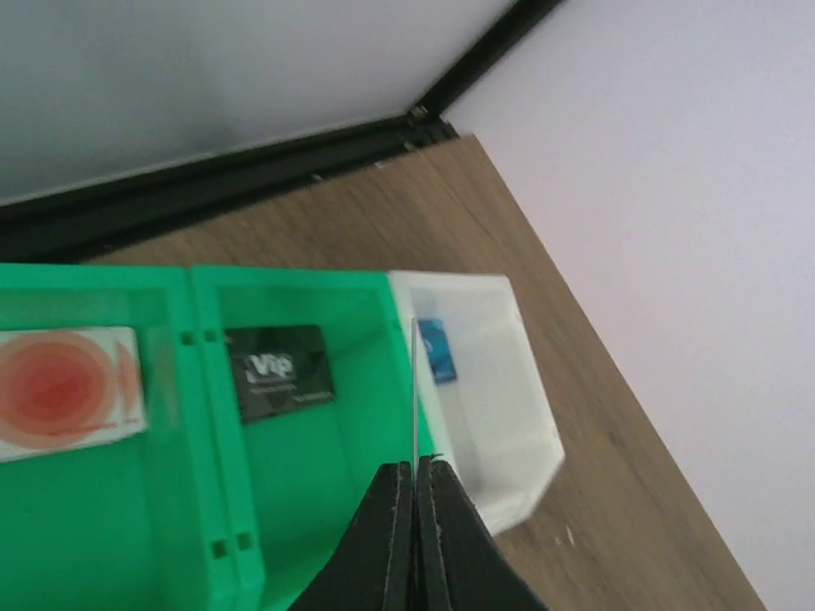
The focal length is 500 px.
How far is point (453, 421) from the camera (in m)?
0.405
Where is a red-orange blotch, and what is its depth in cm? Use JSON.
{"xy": [57, 388], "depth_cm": 22.6}
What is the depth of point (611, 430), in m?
0.558
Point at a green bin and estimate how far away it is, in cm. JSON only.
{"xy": [320, 536], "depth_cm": 30.3}
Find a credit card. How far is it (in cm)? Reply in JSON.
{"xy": [437, 350], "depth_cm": 41.3}
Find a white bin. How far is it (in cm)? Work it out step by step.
Location: (510, 421)
Edge pixels: (443, 274), (523, 521)
Span in pixels = √((523 - 443)² + (521 - 274)²) = 260 px
Real span ≈ 19.5 cm
Distance = focal length · real span / span in pixels = 500 · 19.5 / 260 = 37.5 cm
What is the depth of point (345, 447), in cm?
33.2
